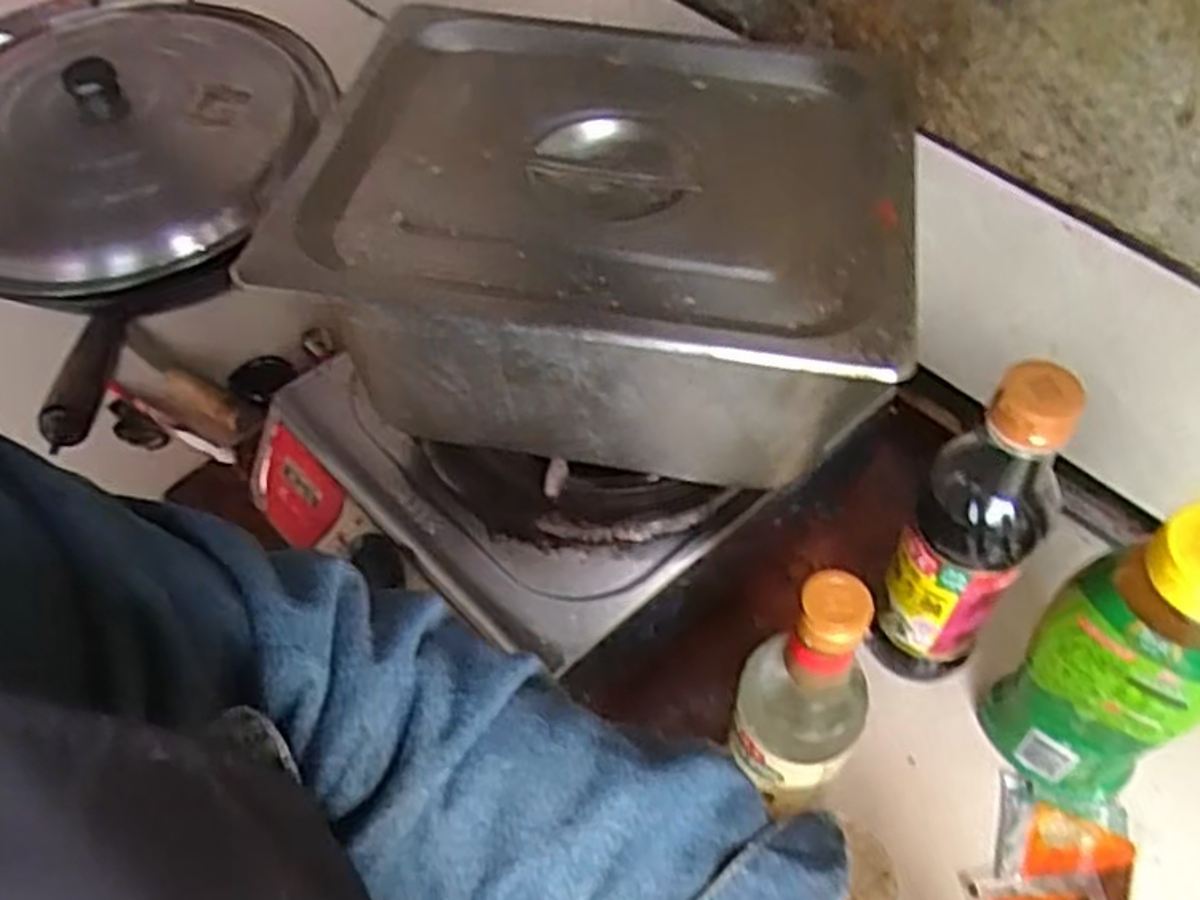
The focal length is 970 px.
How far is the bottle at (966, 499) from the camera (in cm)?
56.5
